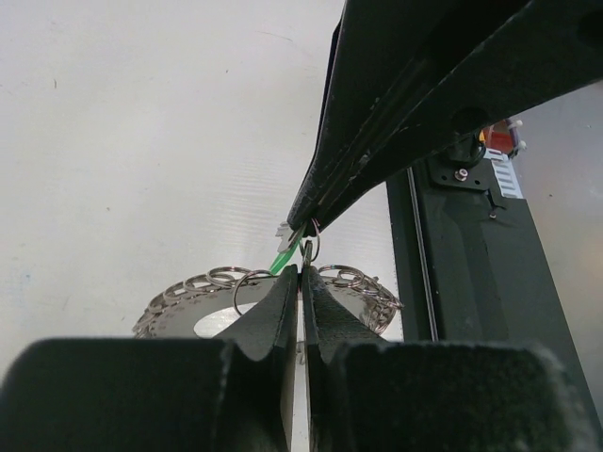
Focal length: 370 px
**From this vantage point, how far off is the surface at (74, 314), in centimeters?**
27.1 centimetres

**Of the two, the surface at (437, 185) and the surface at (75, 372), which is closest to the camera?**
the surface at (75, 372)

**Is distance camera to the surface at (516, 141) smaller than 30 centimetres? Return a boolean.**
false

**How far from the camera would you say the surface at (402, 281) is, in centimeters?**
34.3 centimetres

**I want to know how far the surface at (139, 70) is from the camera. In centimeters, please.**
40.1 centimetres

